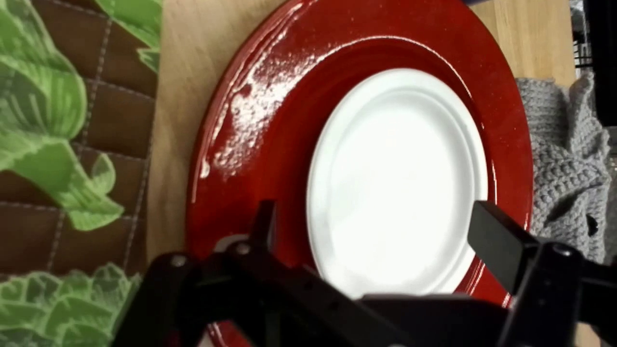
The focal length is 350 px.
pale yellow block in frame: no
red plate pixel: x=284, y=159
